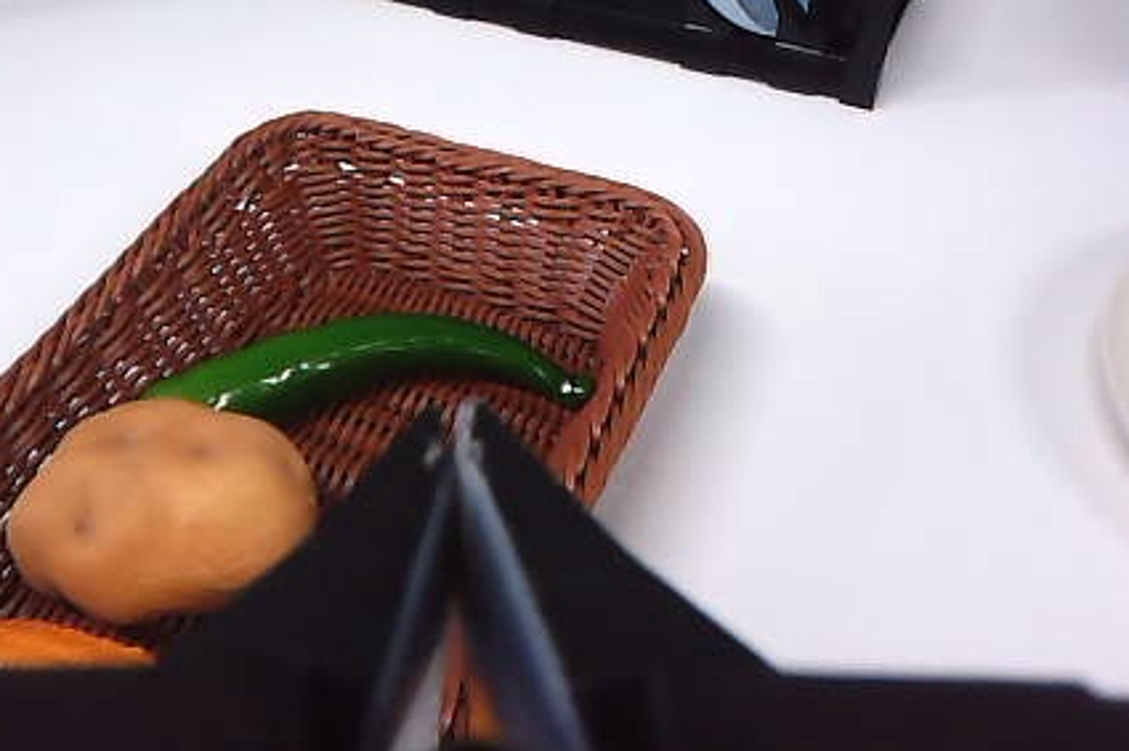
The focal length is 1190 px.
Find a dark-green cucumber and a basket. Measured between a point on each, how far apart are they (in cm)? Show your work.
Dark-green cucumber: pixel (304, 370), depth ≈ 42.0 cm
Basket: pixel (325, 216), depth ≈ 50.2 cm
Gap in the image plane ≈ 5.4 cm
Depth gap = 50.2 - 42.0 = 8.2 cm
Total distance = sqrt(gap in the image plane^2 + depth gap^2) = sqrt(5.4^2 + 8.2^2) = 9.8 cm
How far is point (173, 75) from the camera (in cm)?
65.1
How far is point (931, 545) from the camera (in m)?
0.406
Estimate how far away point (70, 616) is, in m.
0.376
